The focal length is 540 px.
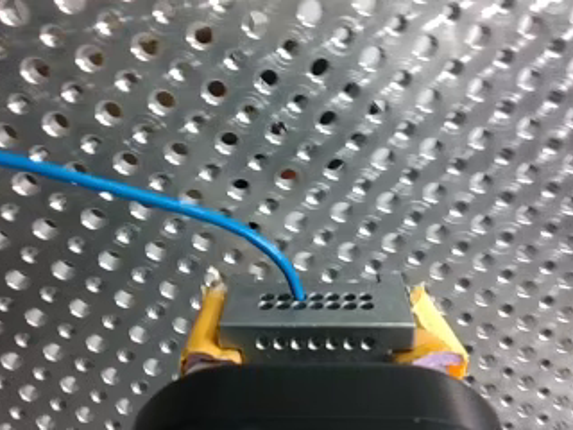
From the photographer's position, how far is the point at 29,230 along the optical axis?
0.224 metres

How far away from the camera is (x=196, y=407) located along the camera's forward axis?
0.078 m

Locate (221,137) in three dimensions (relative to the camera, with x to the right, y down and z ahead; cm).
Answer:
(-2.6, -3.1, 21.4)

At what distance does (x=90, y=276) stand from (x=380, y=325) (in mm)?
161

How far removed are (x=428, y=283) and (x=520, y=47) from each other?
107 millimetres

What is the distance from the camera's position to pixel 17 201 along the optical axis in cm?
21.8

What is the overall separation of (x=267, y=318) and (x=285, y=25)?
0.398 feet

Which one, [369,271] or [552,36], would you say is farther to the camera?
[369,271]

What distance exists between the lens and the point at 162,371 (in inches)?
10.19

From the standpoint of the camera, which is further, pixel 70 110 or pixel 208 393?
pixel 70 110

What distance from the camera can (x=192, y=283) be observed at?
0.785ft

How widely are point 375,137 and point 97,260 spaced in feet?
0.416

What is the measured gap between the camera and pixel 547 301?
0.259m

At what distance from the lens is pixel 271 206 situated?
22.8 centimetres

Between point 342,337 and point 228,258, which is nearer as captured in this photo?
point 342,337

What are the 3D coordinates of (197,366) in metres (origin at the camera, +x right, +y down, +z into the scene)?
(-0.019, 0.032, 0.115)

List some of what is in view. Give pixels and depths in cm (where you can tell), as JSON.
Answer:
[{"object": "connector", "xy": [317, 314], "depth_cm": 11.5}, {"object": "blue cable", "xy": [102, 187]}]

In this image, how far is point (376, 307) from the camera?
0.116 metres
